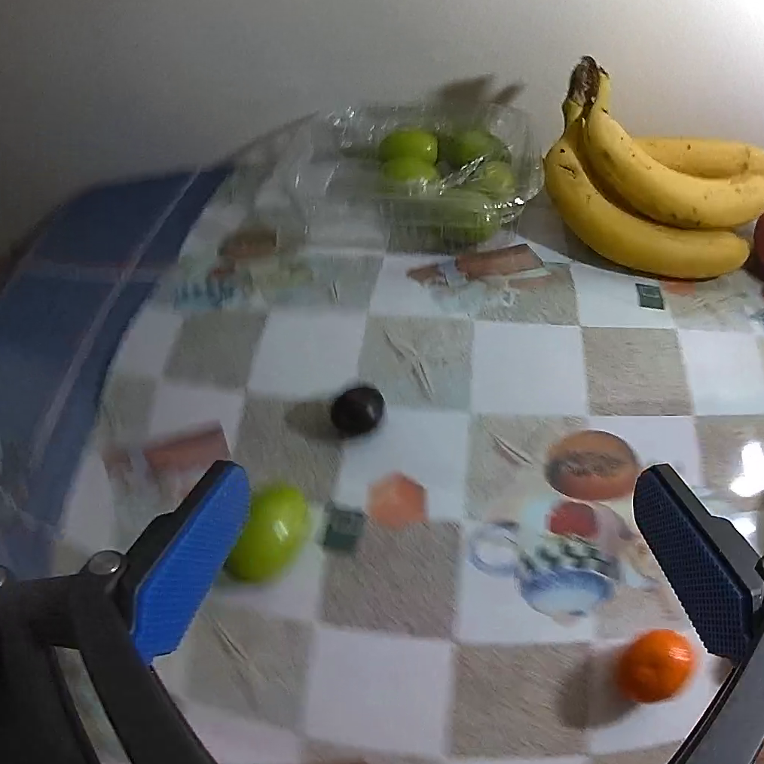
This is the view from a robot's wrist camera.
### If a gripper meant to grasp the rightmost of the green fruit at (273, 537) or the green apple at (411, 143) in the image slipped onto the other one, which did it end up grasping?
The green fruit.

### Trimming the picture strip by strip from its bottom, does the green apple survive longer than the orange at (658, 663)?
Yes.

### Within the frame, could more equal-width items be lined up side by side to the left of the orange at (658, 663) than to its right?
Yes.

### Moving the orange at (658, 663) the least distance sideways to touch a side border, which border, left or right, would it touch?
Right.

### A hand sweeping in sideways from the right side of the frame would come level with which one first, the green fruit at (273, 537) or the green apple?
The green apple.

